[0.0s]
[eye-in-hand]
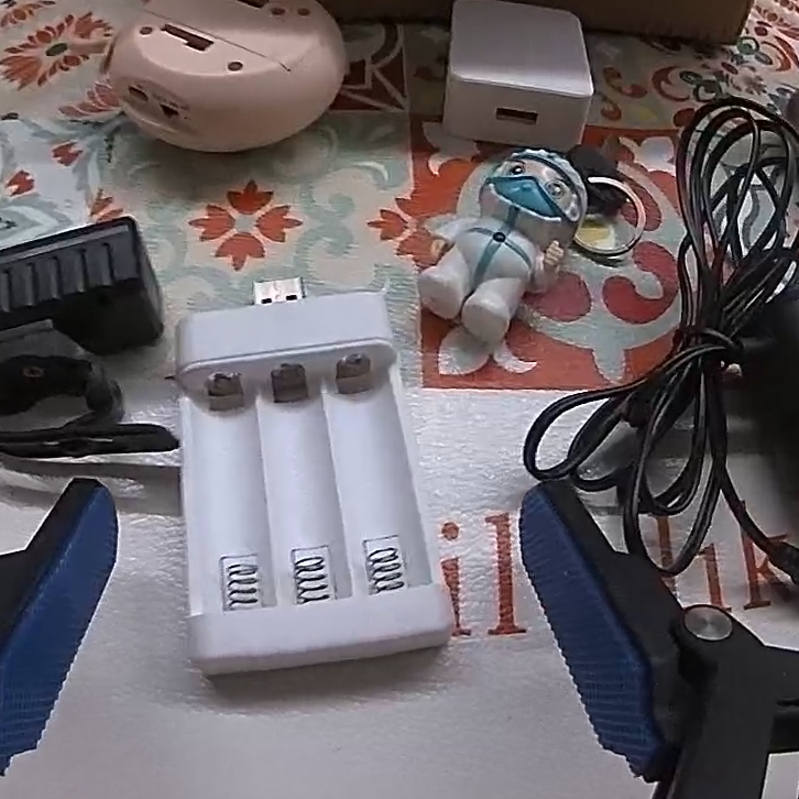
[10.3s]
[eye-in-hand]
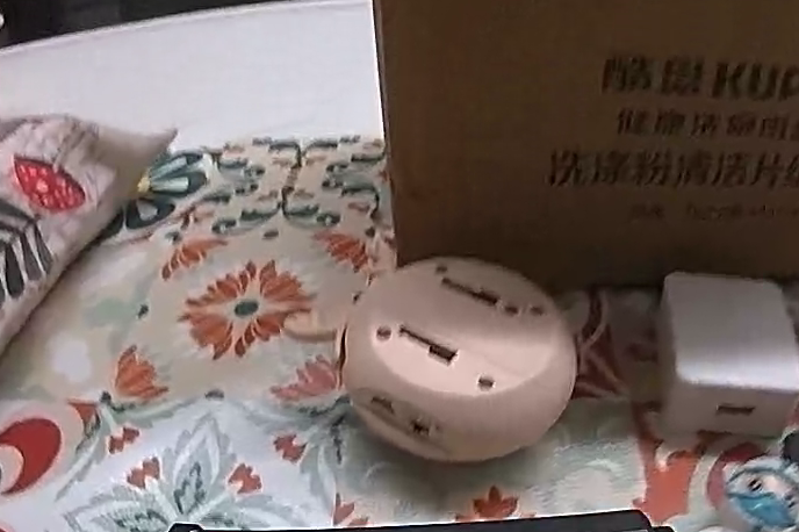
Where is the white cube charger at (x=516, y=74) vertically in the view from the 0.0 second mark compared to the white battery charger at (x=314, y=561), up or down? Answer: up
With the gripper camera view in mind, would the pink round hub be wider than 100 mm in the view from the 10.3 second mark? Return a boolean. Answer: False
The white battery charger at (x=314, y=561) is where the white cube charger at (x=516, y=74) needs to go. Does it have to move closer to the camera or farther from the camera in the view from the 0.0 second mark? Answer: closer
